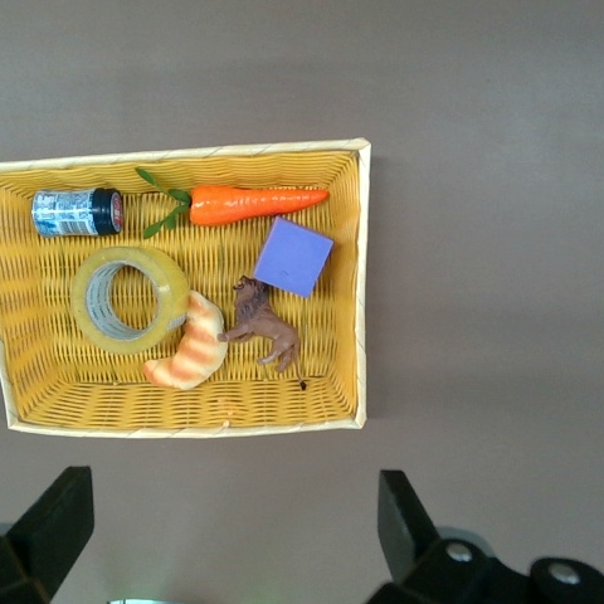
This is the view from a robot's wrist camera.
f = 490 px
### Is the striped croissant toy within 30 mm of the gripper's line of approach?
no

### State the lateral offset of the purple block with respect to the gripper tips. Use a full sentence.
The horizontal offset in the image from the tool tip to the purple block is 37 mm to the right.

### how far to strafe and how far to raise or lower to aim at the toy carrot
Use a full sentence.
In the wrist camera view, aligning the jaws with the toy carrot takes a move of 44 mm to the left and 118 mm up.

### Quick check: fingertips to the toy carrot, along the approach axis, how far? Use a full sentence.
The forward distance from the fingertips along the gripper's axis to the toy carrot is 341 mm.

### Before grasping the tape, does the gripper need to go left?
yes

